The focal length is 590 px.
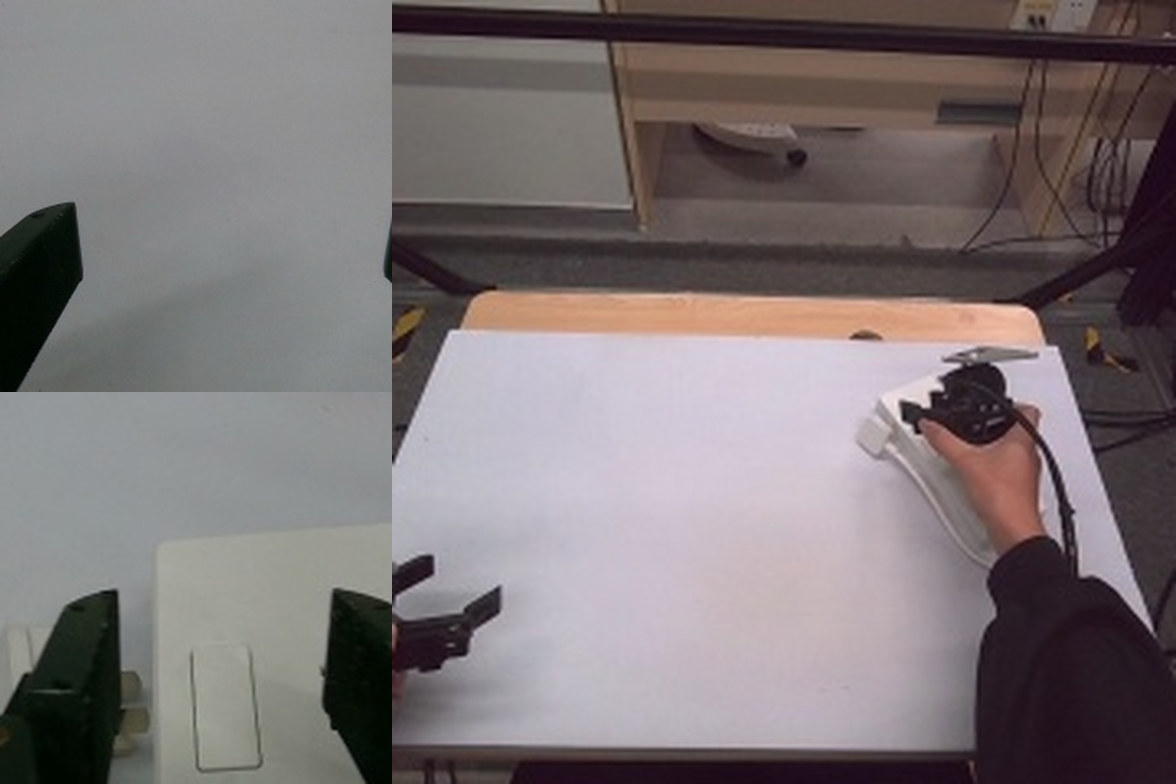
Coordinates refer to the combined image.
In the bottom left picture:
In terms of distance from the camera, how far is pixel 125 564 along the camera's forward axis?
0.18 meters

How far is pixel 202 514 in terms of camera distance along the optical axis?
19.4 cm

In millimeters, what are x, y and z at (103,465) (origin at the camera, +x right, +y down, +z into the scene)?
(-34, -44, 210)

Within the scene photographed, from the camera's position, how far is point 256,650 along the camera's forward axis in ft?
0.45

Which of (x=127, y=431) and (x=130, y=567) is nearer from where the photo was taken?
(x=130, y=567)

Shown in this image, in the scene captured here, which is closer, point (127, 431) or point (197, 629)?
point (197, 629)

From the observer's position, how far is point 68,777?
72 millimetres

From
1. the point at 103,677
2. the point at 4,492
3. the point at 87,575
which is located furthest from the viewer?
the point at 4,492

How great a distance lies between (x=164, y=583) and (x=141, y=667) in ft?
0.09

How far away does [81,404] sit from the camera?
23.0 cm

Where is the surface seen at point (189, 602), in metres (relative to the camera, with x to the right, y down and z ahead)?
(-0.002, 0.004, 0.147)

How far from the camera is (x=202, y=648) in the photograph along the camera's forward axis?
0.14m

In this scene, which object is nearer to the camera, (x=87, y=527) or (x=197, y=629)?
(x=197, y=629)

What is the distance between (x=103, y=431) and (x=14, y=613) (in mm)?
82

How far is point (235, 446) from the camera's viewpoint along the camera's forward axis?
0.21 m

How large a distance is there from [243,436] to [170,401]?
3.4 cm

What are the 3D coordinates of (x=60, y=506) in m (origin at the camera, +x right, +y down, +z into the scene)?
(-0.047, -0.028, 0.200)

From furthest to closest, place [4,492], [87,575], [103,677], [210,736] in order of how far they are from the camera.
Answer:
[4,492]
[87,575]
[210,736]
[103,677]

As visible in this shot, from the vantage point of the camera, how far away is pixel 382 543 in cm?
15.4

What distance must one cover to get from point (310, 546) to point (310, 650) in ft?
0.10

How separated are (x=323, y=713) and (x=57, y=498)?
0.397ft

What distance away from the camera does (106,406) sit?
228mm

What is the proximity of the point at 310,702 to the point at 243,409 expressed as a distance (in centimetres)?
13.0
